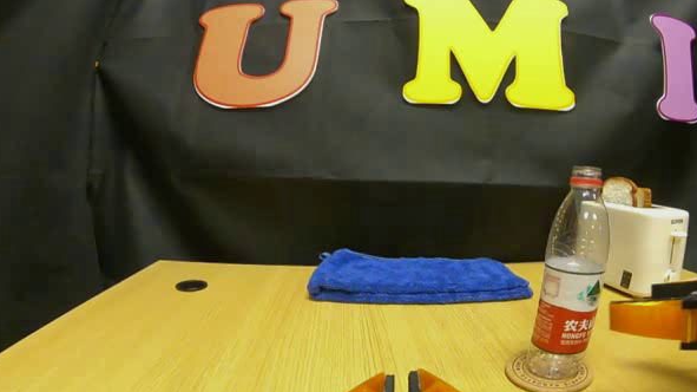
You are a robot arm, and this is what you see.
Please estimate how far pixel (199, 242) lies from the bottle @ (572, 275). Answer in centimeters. 67.5cm
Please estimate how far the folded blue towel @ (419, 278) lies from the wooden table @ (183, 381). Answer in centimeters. 36.4cm
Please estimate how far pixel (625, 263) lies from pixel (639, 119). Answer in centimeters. 35.3cm
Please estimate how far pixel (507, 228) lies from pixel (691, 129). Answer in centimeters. 49.7cm
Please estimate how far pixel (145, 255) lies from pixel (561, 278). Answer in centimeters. 78.2cm
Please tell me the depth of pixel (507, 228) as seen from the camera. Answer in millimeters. 641mm
